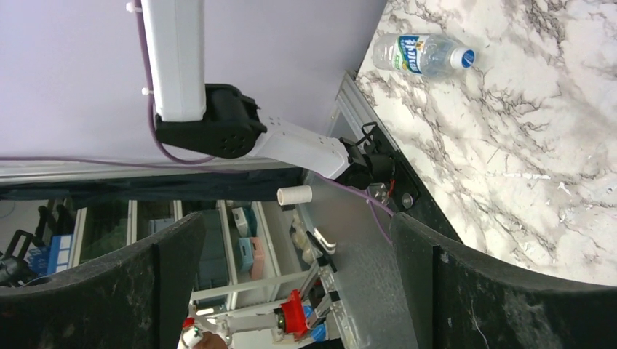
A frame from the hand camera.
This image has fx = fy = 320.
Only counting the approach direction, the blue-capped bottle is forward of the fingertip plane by 364 millimeters.
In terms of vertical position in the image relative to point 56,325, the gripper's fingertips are further up.
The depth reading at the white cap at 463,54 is 443 millimeters.
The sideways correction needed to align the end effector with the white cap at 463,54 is 227 millimeters right.
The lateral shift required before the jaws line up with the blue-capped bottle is 192 millimeters right.
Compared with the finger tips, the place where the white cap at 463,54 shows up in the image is higher.
